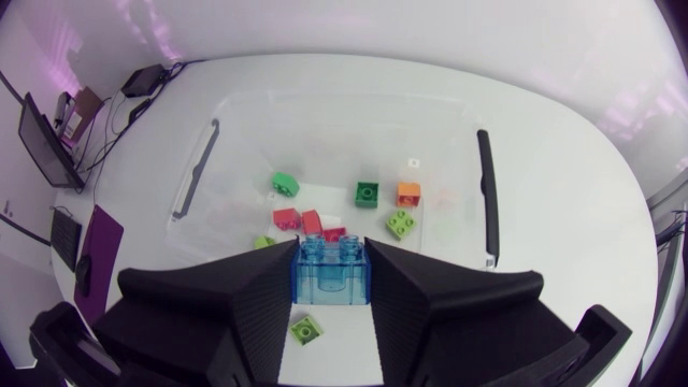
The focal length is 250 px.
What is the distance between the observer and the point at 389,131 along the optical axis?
9.97 inches

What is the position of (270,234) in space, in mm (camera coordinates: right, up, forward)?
(-98, -83, 362)

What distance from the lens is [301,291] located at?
0.285 feet

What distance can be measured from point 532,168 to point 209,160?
50.0 centimetres

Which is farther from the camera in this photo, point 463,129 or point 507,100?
point 507,100

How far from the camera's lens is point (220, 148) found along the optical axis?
0.863ft

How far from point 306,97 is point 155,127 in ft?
1.934

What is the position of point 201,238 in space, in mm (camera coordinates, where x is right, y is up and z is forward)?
(-145, -62, 235)

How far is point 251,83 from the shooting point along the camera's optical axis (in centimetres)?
54.1

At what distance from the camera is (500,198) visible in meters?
0.322

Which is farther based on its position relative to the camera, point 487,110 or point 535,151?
point 487,110

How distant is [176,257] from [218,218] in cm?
20.9

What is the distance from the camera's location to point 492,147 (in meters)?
0.362

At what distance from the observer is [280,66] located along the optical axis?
0.551 m

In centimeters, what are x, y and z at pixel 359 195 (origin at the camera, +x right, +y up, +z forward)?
(3.6, -2.0, 35.0)

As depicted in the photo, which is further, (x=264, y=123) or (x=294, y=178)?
(x=294, y=178)

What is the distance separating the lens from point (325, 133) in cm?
27.7

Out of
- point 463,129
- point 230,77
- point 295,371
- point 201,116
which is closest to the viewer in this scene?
point 463,129

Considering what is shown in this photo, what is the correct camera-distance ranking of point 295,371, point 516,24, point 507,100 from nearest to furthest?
1. point 295,371
2. point 516,24
3. point 507,100

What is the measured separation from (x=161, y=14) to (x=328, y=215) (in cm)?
79.8

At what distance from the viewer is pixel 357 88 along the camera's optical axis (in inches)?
18.40

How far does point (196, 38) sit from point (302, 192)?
633 mm

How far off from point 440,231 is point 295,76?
0.439 metres
